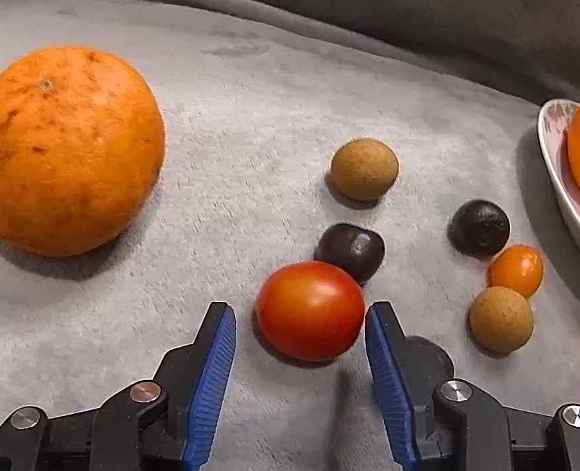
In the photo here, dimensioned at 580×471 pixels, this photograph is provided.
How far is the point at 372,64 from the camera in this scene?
0.785 ft

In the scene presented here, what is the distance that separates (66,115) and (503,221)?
17.2 centimetres

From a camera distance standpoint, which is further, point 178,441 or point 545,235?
point 545,235

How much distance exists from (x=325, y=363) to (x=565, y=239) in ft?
0.54

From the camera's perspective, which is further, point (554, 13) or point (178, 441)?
point (554, 13)

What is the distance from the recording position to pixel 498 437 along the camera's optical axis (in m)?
0.06

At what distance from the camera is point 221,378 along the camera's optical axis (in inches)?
4.00

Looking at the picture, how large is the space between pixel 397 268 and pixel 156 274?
9.2 cm

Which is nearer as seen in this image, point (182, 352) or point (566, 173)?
point (182, 352)

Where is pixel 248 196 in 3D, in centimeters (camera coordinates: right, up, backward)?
(-1.6, 1.5, -16.2)

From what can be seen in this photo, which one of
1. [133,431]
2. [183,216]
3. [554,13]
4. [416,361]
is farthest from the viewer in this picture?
[554,13]

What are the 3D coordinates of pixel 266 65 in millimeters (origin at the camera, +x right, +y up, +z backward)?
(-13, 92, -210)

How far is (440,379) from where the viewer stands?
0.279 feet

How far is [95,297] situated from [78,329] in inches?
0.50

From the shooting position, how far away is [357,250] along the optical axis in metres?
0.14

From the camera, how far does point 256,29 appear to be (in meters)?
0.23

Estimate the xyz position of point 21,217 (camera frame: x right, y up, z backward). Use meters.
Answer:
(-0.076, 0.004, -0.099)

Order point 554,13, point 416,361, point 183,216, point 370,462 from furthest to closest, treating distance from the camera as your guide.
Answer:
1. point 554,13
2. point 183,216
3. point 370,462
4. point 416,361

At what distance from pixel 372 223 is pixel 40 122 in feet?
0.43

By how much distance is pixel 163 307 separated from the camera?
0.13m

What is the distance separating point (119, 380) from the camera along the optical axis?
11.3 centimetres

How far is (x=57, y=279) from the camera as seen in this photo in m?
0.12

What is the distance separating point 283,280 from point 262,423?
45 millimetres
